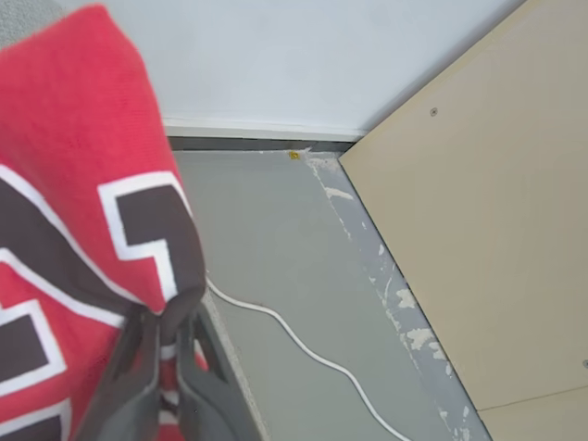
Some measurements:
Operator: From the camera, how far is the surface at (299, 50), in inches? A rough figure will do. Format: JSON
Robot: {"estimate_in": 27}
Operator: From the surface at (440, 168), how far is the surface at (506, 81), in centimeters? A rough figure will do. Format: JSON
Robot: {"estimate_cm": 16}
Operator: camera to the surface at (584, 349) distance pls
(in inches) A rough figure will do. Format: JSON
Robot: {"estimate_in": 31}
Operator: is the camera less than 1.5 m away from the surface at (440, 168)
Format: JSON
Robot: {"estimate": true}
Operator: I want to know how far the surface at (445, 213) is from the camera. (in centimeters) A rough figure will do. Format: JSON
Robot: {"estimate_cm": 92}
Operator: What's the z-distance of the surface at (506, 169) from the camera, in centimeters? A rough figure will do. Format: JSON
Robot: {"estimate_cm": 85}
